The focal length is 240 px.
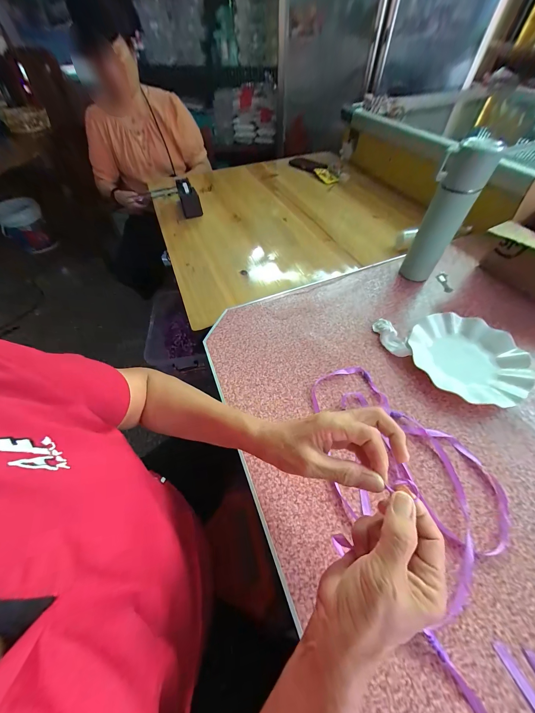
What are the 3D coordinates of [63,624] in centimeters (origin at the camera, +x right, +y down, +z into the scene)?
(-11.9, 15.7, 14.1)

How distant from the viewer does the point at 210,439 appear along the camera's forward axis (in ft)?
1.06

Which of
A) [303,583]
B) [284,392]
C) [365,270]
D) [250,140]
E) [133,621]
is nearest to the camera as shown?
[133,621]

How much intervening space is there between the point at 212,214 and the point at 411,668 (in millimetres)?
997

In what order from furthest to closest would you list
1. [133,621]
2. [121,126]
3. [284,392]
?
1. [121,126]
2. [284,392]
3. [133,621]

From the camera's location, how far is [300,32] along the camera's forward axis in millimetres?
1005

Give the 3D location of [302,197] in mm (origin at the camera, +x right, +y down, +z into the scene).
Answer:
(146, -659, 999)

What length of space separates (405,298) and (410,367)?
0.18 m

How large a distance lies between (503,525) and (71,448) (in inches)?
18.72

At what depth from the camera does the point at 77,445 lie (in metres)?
0.20

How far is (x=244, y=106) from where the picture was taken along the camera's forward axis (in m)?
1.43

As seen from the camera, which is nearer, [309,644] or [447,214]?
[309,644]

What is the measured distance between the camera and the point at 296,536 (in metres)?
0.30

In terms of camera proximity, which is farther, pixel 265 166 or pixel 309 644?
pixel 265 166

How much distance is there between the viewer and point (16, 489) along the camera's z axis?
15.3 cm

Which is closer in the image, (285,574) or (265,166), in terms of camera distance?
(285,574)

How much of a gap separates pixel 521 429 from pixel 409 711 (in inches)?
14.05

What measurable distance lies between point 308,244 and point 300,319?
0.36 meters

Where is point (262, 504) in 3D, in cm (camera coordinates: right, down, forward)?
(-0.7, 19.4, 31.8)

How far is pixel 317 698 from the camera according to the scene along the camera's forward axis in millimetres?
169

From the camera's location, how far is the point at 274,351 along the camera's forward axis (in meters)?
0.46

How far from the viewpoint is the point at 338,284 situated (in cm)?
54.7

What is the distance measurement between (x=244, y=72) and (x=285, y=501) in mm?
2009
